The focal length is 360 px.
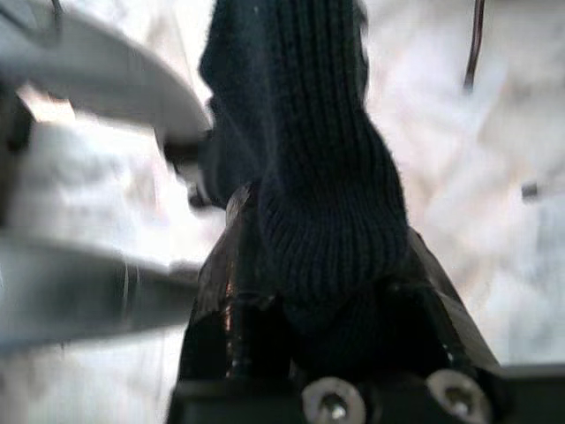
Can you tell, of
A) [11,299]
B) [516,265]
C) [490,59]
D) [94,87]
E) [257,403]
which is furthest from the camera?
[490,59]

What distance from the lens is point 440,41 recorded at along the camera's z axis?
1.012m

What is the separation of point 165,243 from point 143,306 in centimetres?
55.2

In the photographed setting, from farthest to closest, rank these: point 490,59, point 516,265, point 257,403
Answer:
point 490,59 > point 516,265 > point 257,403

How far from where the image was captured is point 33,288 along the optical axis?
0.273m

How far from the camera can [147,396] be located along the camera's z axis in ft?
2.703

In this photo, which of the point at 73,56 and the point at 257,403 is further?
the point at 73,56

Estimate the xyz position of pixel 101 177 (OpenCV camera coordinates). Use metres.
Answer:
(-0.501, -0.084, 0.985)

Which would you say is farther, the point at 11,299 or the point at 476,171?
the point at 476,171

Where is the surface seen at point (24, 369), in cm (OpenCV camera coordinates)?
(-63.8, 39.9, 87.9)

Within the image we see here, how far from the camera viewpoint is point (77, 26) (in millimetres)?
295

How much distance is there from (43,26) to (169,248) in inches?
26.34

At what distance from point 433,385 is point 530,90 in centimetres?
111.8

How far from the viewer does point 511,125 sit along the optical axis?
0.905m

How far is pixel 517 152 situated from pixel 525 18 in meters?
0.421

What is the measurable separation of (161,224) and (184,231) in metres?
0.069

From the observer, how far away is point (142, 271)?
37.6 centimetres

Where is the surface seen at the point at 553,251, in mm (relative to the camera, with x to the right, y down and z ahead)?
(626, 99, 816)

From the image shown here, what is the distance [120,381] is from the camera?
842mm

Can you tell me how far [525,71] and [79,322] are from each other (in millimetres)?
1142

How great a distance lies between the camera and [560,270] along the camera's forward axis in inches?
31.67

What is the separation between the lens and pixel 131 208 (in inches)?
37.03

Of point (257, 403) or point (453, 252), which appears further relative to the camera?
point (453, 252)
